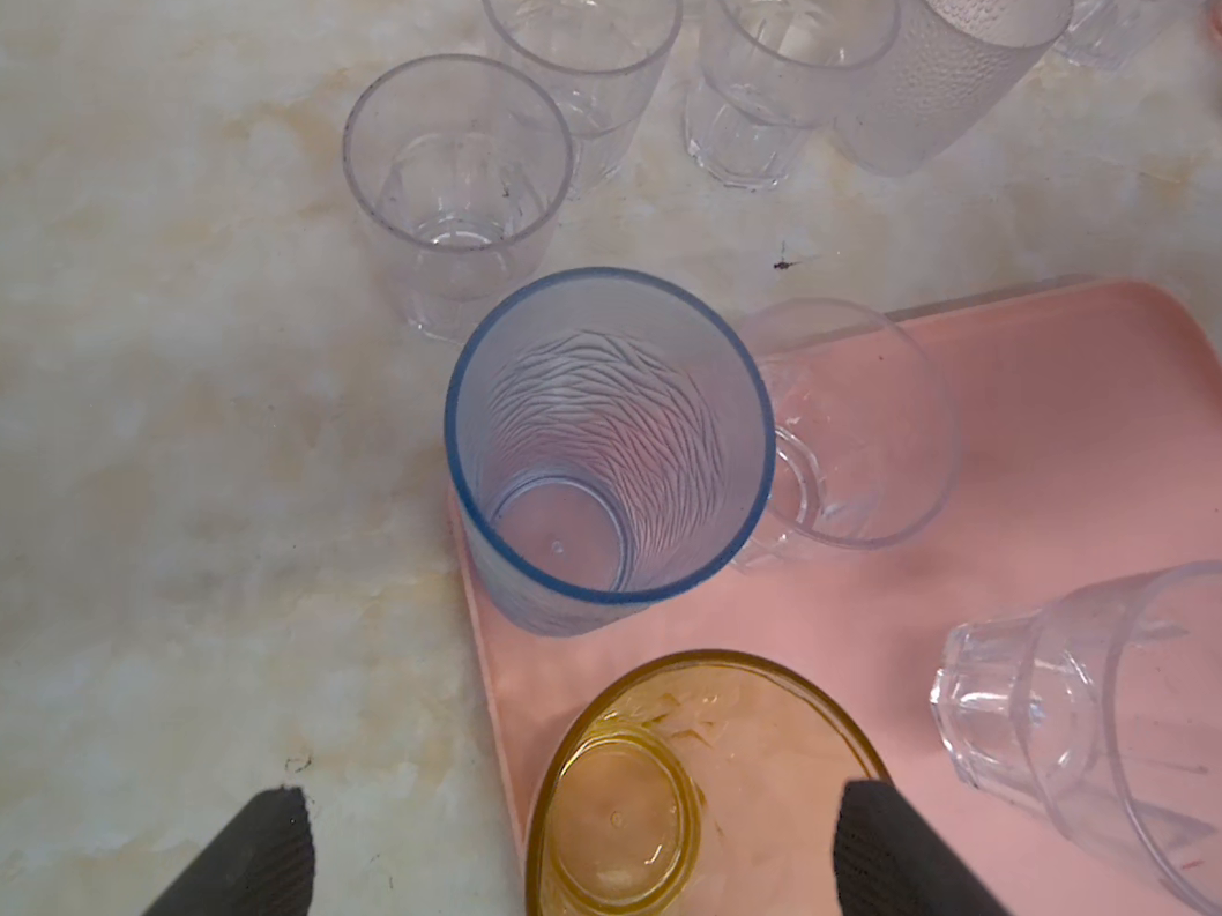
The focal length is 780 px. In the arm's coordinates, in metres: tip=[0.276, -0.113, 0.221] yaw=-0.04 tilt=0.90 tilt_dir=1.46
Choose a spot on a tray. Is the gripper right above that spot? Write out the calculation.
Tray: pixel (1120, 471)
Spot straight below the gripper: (506, 799)
Gap right in the image ≈ 0.285 m
Gap up in the image ≈ 0.127 m
Image right, in the arm's axes = (cos(yaw), sin(yaw)) = (cos(-0.04), sin(-0.04)) = (0.999, -0.040)
Image up, in the arm's axes = (-sin(yaw), cos(yaw)) = (0.040, 0.999)
Move = gap right · image right + gap up · image up = 0.285 · (0.999, -0.040) + 0.127 · (0.040, 0.999) = (0.290, 0.115) m
New position = tip + move = (0.276, -0.113) + (0.290, 0.115) = (0.566, 0.002) m
Distance to move = √(0.290² + 0.115²) = 0.312 m
Lined up (within 0.02 m)? 0.312 ≥ 0.02, so no
